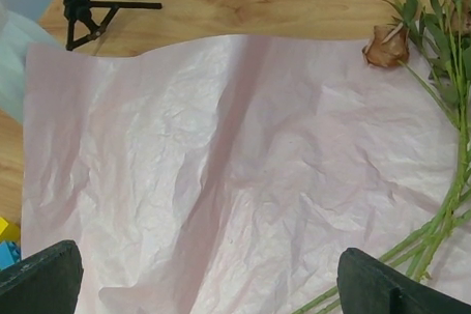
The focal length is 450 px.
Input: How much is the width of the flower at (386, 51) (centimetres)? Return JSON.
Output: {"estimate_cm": 4}
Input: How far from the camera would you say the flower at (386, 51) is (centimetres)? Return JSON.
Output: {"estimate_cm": 42}
